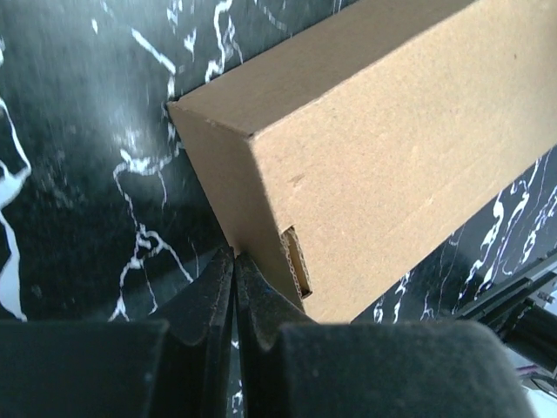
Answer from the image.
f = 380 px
### In terms of depth, which comes first from the camera: the spot at (539, 93) or the spot at (522, 31)? Tell me briefly.
The spot at (522, 31), by the look of it.

### Any idea how far the spot at (539, 93) is from the spot at (330, 191), in m? Tell me briefly.
That's roughly 0.118 metres.

### What depth does the camera see the spot at (517, 139) at, in m? Tell me briefly.
0.176 metres or so.

### Compute the depth of the spot at (340, 212) in camera coordinates. (in m) Tell me briefly.
Around 0.119 metres.

### How far does the camera sit from the spot at (218, 296), in m? Tell me briefly.
Maybe 0.096 metres.

